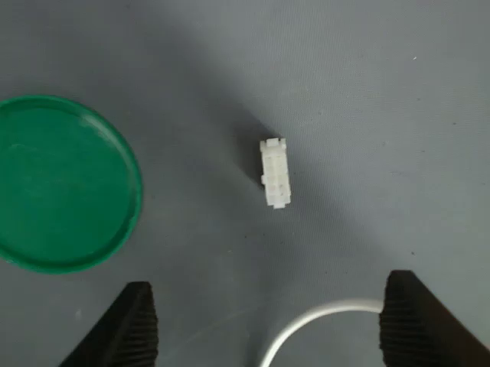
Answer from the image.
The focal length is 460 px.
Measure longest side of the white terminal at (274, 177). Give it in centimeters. I'd say 3.0 centimeters.
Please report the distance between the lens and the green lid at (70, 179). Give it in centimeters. About 21.1 centimeters from the camera.
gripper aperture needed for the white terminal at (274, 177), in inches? 0.4 inches
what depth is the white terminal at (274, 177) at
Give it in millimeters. Its depth is about 198 millimeters.
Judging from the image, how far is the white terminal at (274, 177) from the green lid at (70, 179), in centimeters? Approximately 9.2 centimeters.
